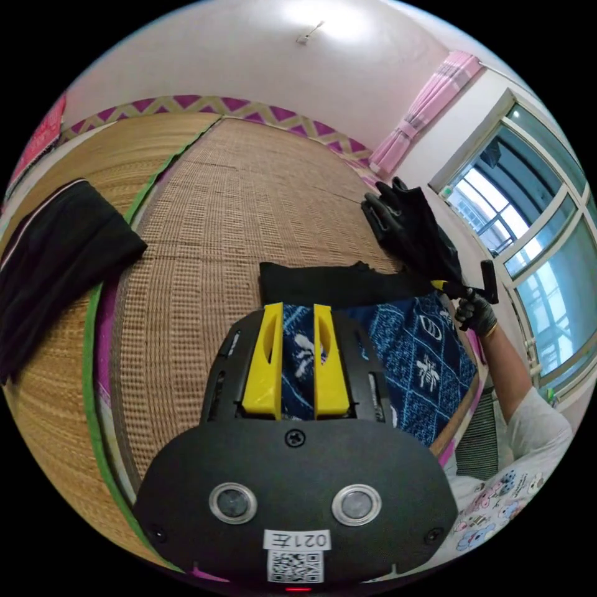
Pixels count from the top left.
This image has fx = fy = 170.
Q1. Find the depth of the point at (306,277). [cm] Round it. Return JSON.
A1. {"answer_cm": 26}

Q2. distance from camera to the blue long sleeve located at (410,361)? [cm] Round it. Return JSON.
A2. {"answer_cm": 25}

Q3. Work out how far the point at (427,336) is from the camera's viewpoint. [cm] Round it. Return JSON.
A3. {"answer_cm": 30}

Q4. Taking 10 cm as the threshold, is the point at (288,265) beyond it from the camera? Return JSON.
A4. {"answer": true}

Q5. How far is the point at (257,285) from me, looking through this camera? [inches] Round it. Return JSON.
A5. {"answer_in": 9}

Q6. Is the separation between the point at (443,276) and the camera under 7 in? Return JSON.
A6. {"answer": false}

